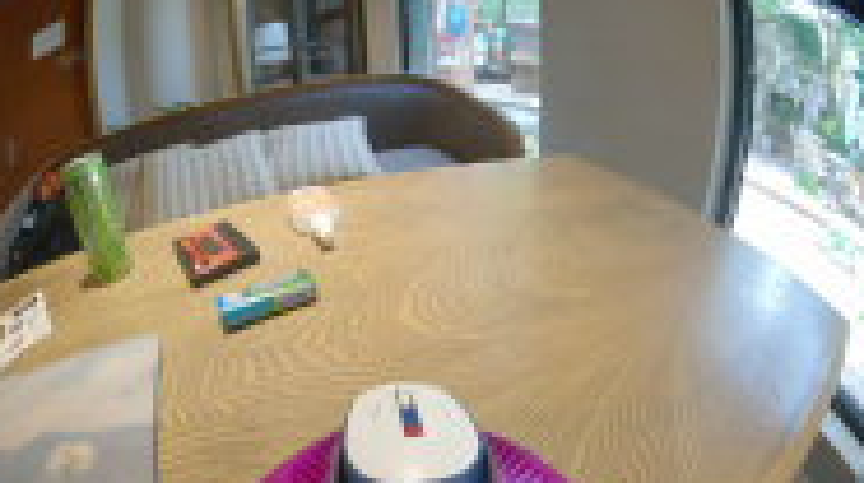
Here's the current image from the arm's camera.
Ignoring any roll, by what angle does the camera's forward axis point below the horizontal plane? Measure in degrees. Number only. 27
